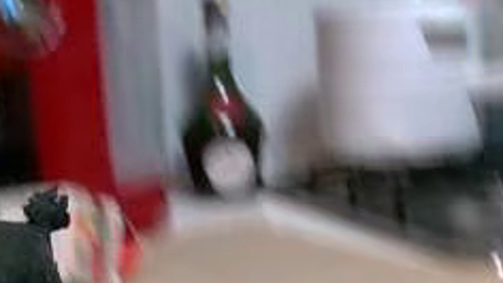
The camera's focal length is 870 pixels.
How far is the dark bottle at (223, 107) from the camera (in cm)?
98.8
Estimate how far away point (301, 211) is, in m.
0.939
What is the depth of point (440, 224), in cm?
79.8
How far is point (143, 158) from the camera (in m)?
0.860
